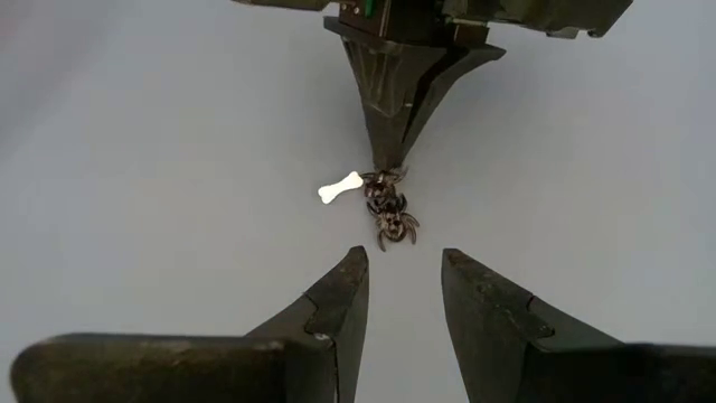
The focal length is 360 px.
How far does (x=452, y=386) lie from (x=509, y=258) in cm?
7.5

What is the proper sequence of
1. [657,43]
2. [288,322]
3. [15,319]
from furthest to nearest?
[657,43], [15,319], [288,322]

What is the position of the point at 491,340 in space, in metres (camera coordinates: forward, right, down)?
(0.071, 0.026, 0.027)

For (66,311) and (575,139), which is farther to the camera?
(575,139)

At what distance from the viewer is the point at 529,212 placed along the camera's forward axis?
0.208m

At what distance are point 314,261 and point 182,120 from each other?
0.114 metres

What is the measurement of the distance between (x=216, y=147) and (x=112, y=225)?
69 mm

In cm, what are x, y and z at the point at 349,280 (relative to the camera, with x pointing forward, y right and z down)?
(8.2, -0.3, 1.7)

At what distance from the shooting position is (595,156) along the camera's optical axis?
0.723 feet

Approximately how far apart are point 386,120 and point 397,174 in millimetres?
40

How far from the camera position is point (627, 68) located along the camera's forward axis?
0.239 metres

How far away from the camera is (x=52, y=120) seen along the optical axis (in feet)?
0.677

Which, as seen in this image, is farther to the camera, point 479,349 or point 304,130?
point 304,130

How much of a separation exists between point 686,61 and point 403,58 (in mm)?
228

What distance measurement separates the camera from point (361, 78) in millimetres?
171

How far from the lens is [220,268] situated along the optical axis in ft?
0.625

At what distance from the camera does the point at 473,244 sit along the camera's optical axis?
201 mm

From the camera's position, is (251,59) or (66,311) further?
(251,59)

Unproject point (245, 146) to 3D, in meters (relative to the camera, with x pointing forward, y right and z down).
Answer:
(0.209, -0.067, -0.034)

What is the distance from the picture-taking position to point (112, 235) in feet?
0.628

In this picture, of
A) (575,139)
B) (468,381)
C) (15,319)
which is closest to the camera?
(468,381)

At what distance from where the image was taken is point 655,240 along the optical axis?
209mm

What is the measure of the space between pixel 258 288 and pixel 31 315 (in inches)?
4.42
